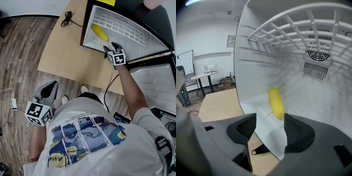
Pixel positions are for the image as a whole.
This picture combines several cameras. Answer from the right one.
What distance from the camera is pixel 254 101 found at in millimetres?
241

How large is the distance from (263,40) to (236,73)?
152 millimetres

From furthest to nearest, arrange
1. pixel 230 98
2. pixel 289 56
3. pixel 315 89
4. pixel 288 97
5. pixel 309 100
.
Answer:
pixel 230 98, pixel 288 97, pixel 289 56, pixel 309 100, pixel 315 89

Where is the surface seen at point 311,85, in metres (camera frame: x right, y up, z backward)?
(0.180, 0.010, -0.151)

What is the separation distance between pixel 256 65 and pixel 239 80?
8.4 cm

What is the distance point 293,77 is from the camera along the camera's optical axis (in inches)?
8.26

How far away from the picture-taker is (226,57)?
1920 mm

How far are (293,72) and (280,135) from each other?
24.2cm

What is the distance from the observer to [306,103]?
175 millimetres

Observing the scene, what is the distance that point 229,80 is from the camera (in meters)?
2.161

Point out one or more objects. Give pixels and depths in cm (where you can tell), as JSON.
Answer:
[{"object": "wire shelf", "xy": [304, 31]}, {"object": "corn", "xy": [276, 102], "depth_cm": 18.8}]

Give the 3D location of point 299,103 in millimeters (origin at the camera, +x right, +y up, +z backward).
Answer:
(160, -73, -201)

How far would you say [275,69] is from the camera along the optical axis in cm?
25.5

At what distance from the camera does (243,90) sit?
0.680 feet

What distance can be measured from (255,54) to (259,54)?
0.057 feet

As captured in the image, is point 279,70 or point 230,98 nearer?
point 279,70

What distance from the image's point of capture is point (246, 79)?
0.644 ft

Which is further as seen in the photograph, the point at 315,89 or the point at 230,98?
the point at 230,98
